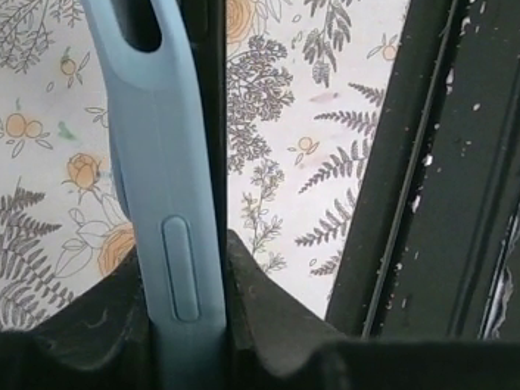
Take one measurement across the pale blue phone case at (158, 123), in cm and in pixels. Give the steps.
Real size ≈ 1.2 cm
Edges: (110, 135), (201, 113)
Size in the image = √((201 - 110)² + (135 - 113)²) = 94 px
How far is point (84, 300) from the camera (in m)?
0.095
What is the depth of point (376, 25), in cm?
33.2
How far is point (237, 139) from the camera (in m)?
0.325
